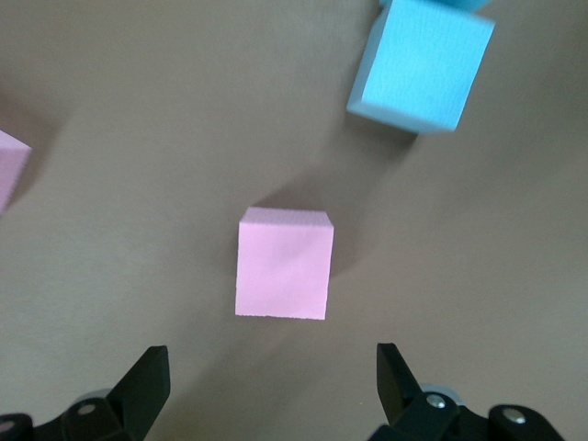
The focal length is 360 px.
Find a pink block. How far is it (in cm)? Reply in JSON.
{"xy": [285, 243], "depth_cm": 21.7}
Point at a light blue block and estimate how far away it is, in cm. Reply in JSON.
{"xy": [425, 48], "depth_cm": 19.8}
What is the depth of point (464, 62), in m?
0.200
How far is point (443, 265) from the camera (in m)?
0.288
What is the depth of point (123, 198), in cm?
27.2
